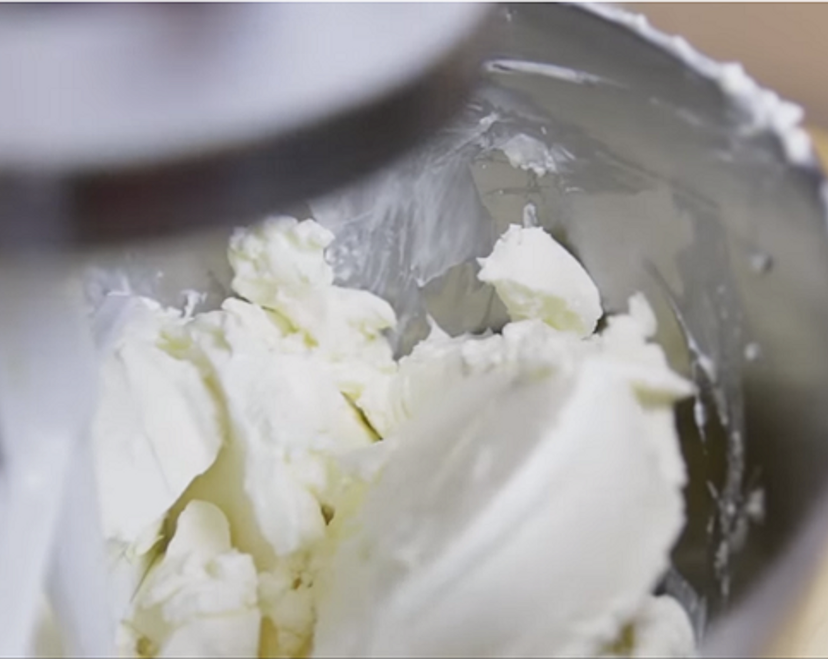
Prompt: How broad is the smooth cream cheese mound at 520,485?
Response: 7.8 centimeters

Prompt: how long is the white cream cheese chunk at 276,418 actually, not in the image
Response: 6.3 centimeters

Prompt: How much does the cream cheese at 542,281 measure along its longest side?
Response: 3.2 centimeters

